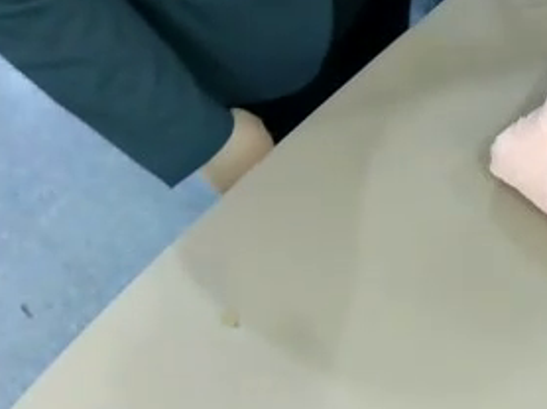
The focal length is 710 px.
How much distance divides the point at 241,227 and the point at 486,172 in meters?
0.245

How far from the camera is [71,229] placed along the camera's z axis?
182.0 cm

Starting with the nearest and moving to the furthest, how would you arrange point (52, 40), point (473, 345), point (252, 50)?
1. point (52, 40)
2. point (473, 345)
3. point (252, 50)

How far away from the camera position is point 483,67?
2.369ft

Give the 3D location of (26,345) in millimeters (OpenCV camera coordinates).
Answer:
(-627, 336, 1701)

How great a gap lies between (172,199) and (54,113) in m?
0.506

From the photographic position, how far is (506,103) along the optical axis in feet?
2.285

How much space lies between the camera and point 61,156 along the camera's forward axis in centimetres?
192.9

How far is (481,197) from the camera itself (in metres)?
0.657

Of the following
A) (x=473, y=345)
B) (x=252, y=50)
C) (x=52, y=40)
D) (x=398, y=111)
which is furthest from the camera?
(x=398, y=111)

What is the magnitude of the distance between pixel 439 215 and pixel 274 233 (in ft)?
0.520

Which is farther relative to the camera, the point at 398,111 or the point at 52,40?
the point at 398,111

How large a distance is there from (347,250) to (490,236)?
0.135 m

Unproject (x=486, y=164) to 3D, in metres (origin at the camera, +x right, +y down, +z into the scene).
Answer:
(0.206, -0.041, 0.672)

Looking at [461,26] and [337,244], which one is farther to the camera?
[461,26]

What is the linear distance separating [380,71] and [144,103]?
0.951ft

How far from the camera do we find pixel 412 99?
0.722 metres

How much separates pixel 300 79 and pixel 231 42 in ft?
0.389

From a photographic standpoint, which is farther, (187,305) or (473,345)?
(187,305)

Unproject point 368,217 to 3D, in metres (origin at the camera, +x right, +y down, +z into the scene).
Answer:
(0.090, 0.012, 0.673)

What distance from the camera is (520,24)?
738 mm

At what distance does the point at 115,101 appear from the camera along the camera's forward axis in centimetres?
54.7

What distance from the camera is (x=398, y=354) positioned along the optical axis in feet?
1.999
